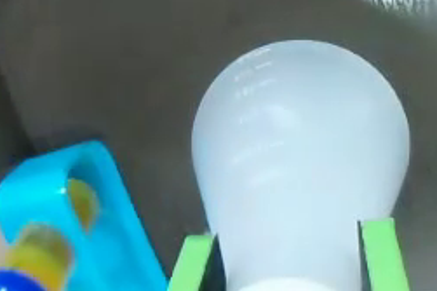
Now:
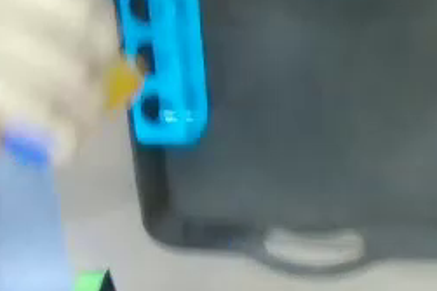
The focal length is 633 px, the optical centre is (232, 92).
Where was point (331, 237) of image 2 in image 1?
out of view
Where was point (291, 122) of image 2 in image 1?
out of view
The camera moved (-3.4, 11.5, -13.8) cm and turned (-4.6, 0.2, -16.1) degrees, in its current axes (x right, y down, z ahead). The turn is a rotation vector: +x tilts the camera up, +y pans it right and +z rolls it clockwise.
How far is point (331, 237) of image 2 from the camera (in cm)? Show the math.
Match in image 1: out of view, so can't triangulate
Depth ~ 52.2 cm
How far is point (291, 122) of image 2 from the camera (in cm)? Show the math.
Match in image 1: out of view, so can't triangulate
Depth ~ 49.3 cm
